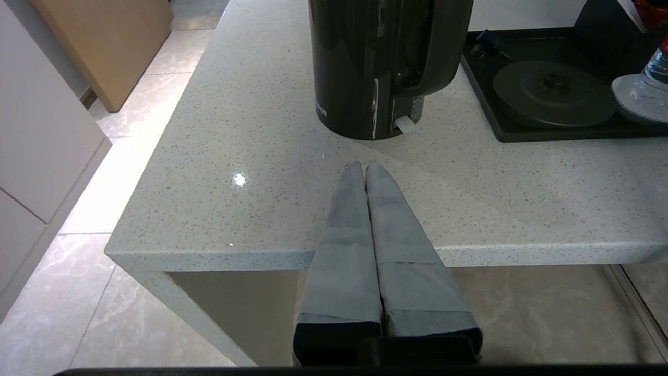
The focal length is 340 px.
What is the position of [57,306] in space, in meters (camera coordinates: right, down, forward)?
(-1.092, 0.452, 1.328)

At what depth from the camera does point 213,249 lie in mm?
325

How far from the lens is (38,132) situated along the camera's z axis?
4.811 ft

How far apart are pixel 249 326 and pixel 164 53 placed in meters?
2.68

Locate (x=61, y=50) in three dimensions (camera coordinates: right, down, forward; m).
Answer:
(-1.496, -0.773, 1.851)

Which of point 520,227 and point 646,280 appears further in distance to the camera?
point 646,280

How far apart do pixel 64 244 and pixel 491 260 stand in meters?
1.81

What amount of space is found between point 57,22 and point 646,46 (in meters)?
2.26

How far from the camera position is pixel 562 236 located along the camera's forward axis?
0.31 metres

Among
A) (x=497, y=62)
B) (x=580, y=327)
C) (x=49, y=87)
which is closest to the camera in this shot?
(x=497, y=62)

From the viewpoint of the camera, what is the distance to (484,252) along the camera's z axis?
31.5cm

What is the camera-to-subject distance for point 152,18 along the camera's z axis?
2.64m

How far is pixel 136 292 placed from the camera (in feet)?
4.40

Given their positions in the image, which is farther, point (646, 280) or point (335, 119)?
point (646, 280)

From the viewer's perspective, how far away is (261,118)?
0.44m

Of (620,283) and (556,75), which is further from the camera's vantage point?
(620,283)

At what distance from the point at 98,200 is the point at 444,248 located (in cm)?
185.5

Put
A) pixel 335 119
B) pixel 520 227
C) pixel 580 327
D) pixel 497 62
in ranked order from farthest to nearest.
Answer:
pixel 580 327 → pixel 497 62 → pixel 335 119 → pixel 520 227

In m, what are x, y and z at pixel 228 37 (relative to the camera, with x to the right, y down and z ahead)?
(-0.188, -0.273, 0.599)

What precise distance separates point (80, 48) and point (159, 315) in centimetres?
153.8

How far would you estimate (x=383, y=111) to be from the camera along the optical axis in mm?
366

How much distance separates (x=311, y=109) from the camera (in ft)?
1.48

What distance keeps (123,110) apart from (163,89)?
11.53 inches
